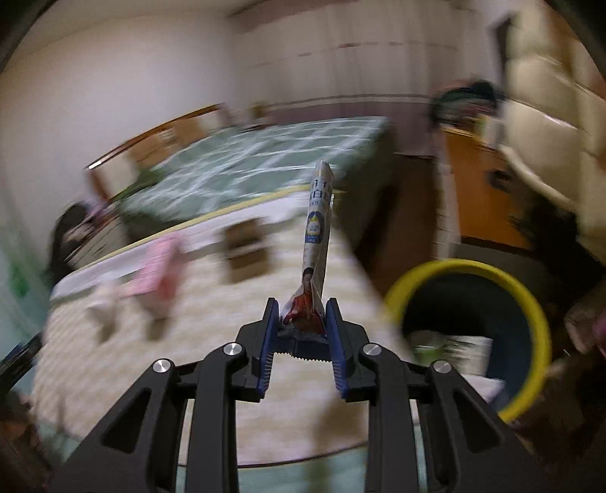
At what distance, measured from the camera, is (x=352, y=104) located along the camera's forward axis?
2418 mm

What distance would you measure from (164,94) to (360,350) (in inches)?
117.53

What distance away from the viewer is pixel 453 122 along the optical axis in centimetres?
139.2

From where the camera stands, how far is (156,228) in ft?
3.936

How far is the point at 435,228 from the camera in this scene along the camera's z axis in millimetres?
1409

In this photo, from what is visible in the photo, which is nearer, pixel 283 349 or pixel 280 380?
pixel 283 349

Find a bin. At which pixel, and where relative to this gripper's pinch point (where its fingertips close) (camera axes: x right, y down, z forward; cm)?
[469, 341], offset (26.5, 11.2, 14.4)

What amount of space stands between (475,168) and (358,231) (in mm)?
665

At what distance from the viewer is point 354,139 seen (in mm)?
1266

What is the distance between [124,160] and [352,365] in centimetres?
253.7

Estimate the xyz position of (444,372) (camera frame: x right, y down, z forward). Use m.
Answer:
(0.048, 0.041, 0.058)

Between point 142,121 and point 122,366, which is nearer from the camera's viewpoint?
point 122,366

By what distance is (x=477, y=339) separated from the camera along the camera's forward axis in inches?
10.49

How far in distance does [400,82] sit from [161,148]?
2684 mm

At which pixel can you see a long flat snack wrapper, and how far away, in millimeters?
[316, 243], 127 millimeters

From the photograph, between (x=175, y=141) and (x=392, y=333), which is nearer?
(x=392, y=333)

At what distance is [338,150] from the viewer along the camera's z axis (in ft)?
3.704

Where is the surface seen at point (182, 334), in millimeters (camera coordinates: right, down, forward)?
(-132, 97, 223)

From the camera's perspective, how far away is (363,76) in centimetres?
213.0
